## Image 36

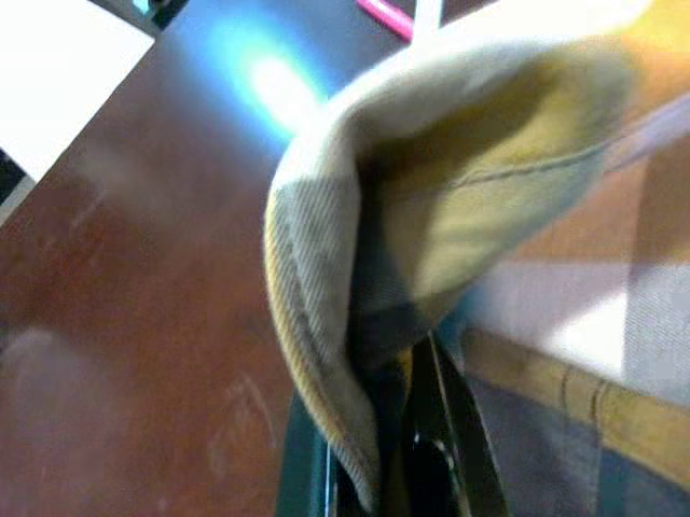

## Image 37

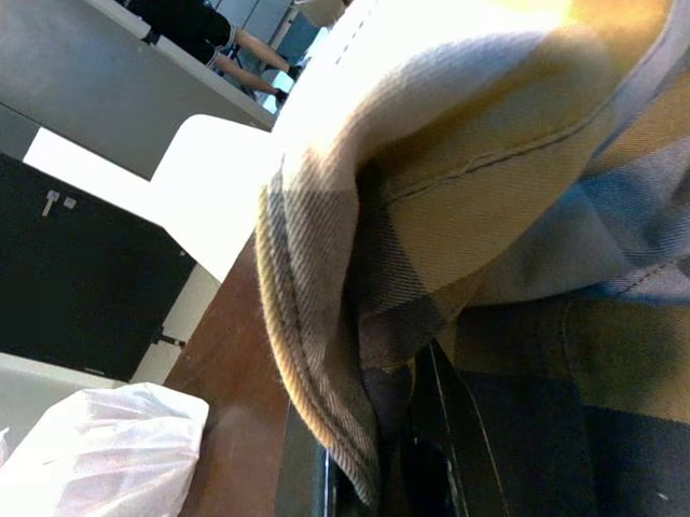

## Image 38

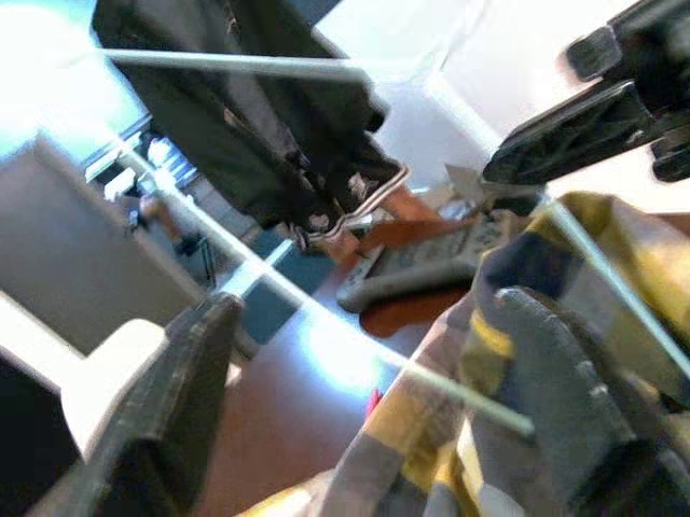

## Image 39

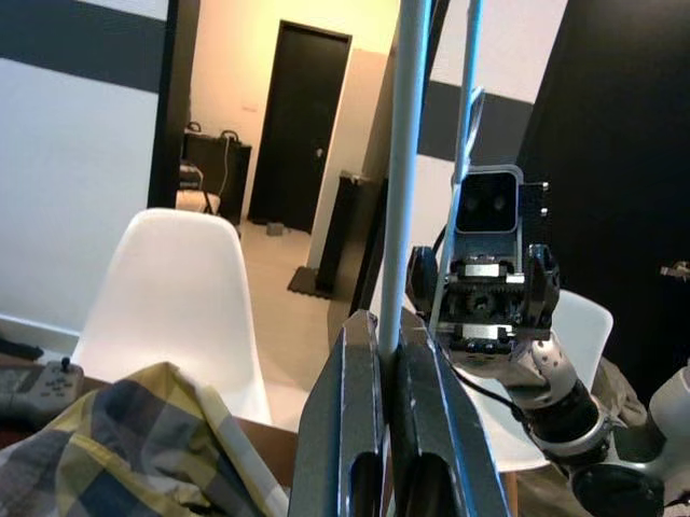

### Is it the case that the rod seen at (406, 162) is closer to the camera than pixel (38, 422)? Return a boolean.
True

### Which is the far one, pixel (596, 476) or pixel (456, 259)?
Pixel (596, 476).

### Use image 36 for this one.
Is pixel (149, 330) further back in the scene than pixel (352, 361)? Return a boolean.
True

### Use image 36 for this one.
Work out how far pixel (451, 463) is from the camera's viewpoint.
6.3 centimeters.

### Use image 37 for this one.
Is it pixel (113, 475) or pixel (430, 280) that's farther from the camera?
Pixel (113, 475).

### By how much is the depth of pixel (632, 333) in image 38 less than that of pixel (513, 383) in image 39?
13.2 centimeters.

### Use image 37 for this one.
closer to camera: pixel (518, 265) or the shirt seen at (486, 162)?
The shirt seen at (486, 162).

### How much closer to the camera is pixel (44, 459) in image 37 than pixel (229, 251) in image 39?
78.2 centimeters.

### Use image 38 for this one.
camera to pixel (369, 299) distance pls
52.7 centimeters.

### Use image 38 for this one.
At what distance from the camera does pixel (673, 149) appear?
19.6 centimeters.

